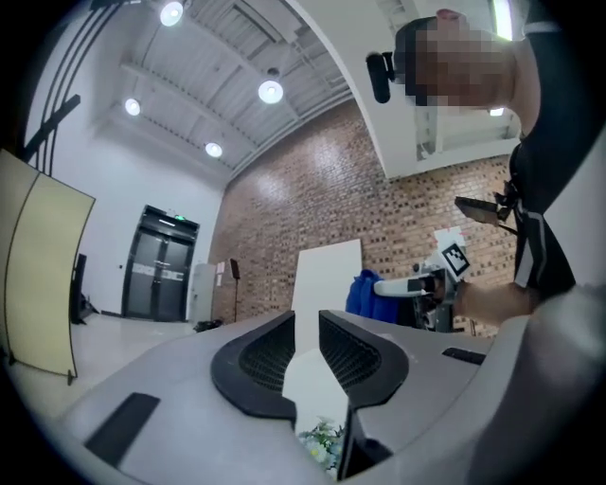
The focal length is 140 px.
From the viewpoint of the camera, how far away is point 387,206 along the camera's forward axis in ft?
5.219

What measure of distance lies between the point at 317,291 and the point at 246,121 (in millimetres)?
5219

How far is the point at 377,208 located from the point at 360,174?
0.646 m

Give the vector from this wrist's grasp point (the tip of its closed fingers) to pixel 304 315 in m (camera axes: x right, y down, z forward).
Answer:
(-0.040, 0.849, 1.501)

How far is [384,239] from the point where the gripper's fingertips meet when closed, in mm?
1661

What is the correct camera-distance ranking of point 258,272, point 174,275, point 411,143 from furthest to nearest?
point 174,275, point 258,272, point 411,143

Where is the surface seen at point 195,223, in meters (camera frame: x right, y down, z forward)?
(-3.726, -0.596, 4.087)

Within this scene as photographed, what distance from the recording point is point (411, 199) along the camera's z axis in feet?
4.727

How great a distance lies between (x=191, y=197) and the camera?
13.218ft

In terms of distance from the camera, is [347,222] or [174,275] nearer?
[347,222]

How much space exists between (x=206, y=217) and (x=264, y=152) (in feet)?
9.872

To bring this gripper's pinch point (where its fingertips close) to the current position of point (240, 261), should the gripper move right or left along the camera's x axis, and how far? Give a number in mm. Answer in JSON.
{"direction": "left", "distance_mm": 1466}

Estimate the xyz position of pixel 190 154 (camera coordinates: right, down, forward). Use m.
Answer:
(-4.203, -3.117, 3.891)

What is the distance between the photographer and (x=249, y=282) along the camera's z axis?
2.633 m

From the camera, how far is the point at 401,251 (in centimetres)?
137.8

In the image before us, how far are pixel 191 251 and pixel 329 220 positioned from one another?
4515 millimetres

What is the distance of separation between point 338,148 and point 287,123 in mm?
2719

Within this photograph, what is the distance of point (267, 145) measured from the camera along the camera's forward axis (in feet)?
13.455

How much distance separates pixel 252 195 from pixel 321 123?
2.547 metres

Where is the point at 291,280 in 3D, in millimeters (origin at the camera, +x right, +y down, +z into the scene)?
(-236, 596, 2086)

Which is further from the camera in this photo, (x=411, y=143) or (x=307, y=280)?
(x=307, y=280)

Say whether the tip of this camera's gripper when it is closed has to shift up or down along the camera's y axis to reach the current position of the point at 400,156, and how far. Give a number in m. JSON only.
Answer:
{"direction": "up", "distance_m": 1.000}

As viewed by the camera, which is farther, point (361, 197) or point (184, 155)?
point (184, 155)

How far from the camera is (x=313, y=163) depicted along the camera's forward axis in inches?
102.29

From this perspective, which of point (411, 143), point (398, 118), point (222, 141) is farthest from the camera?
point (222, 141)

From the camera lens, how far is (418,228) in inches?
52.47

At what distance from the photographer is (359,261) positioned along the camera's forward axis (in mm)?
1542
